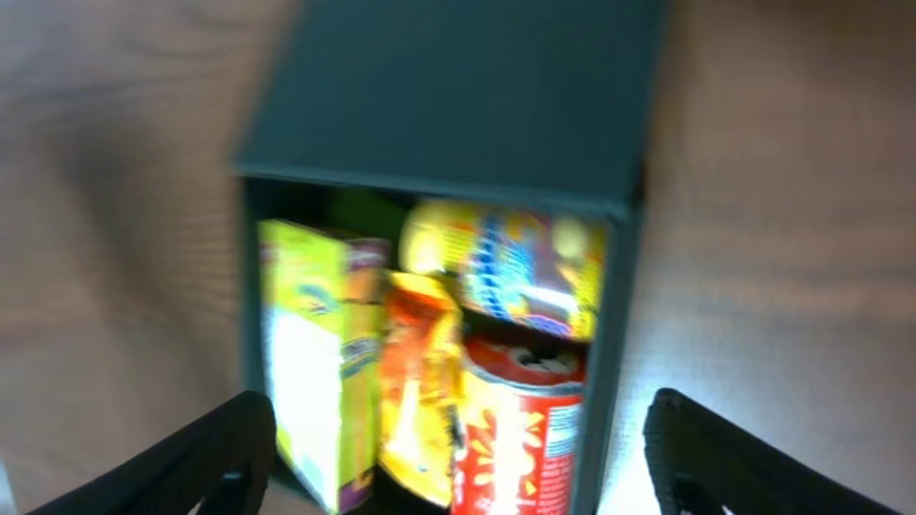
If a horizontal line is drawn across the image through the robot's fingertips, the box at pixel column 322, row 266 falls above it.
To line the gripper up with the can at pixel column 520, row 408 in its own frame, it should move 1.1 in to the right and 2.7 in down.
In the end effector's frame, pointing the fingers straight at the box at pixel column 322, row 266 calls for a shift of 2.6 in to the left and 1.2 in down.
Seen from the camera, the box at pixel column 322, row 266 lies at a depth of 9.1 in.
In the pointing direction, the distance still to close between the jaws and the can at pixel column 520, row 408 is 3.1 in.
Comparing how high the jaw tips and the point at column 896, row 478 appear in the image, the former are higher.
